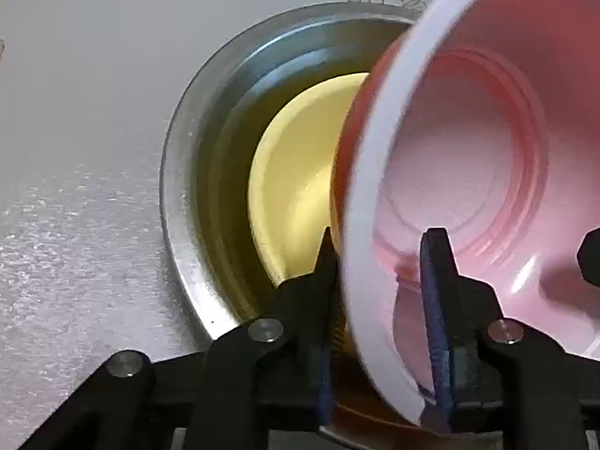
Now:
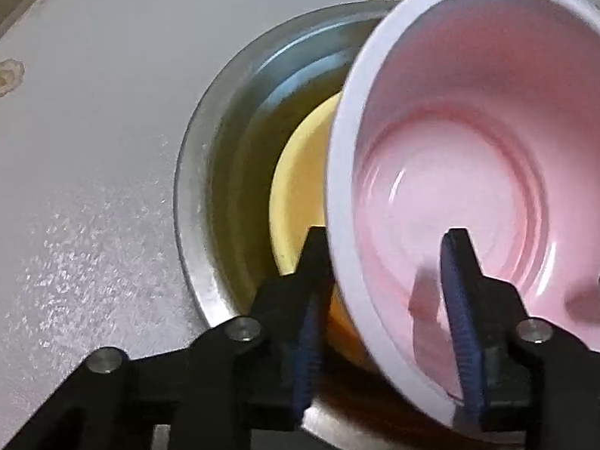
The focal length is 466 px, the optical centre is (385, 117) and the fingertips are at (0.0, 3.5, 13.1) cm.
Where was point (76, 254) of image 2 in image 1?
[52, 234]
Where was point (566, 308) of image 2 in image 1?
[540, 288]
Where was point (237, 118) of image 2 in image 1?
[220, 110]
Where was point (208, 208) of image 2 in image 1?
[192, 195]
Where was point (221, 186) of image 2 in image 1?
[204, 173]
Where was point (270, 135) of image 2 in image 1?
[248, 127]
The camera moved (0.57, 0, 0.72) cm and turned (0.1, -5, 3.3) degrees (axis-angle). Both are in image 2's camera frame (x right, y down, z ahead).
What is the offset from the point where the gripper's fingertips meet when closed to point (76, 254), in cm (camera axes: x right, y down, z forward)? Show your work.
Same point in image 1: (52, 234)
Lens distortion: too large to triangulate
Estimated depth ≈ 14.4 cm
Right of the camera ≈ -11.8 cm
Down from the camera ≈ 5.3 cm
Offset = (right, down, depth) − fingertips = (-11.8, 5.3, 14.4) − (0.0, 3.5, 13.1) = (-11.8, 1.8, 1.3) cm
Between the fingers? no
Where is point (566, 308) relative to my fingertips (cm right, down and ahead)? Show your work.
Same point in image 1: (540, 288)
Lens distortion: too large to triangulate
Estimated depth ≈ 13.1 cm
Right of the camera ≈ 5.7 cm
Down from the camera ≈ 6.1 cm
Offset = (right, down, depth) − fingertips = (5.7, 6.1, 13.1) − (0.0, 3.5, 13.1) = (5.7, 2.6, 0.0) cm
Between the fingers? no
